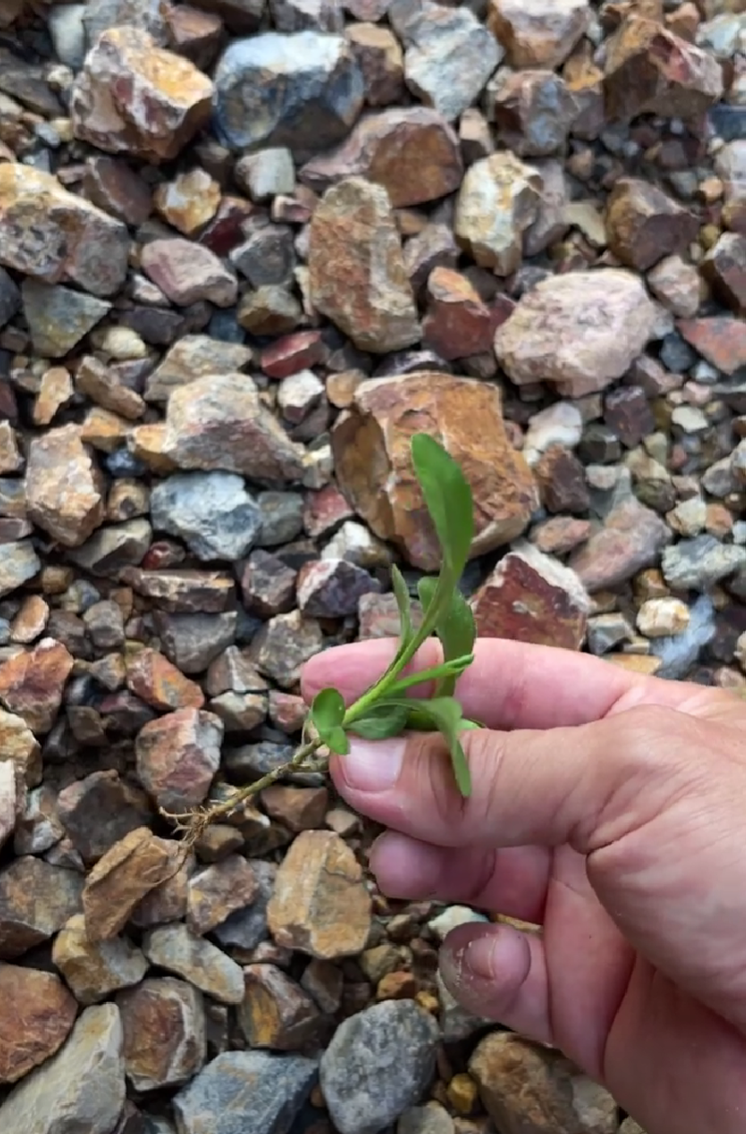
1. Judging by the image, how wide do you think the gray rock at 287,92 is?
4.3 centimeters.
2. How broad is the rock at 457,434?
5.8 centimeters.
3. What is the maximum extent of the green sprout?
9.5 centimeters.
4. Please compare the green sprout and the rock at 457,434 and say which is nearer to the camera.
The green sprout.
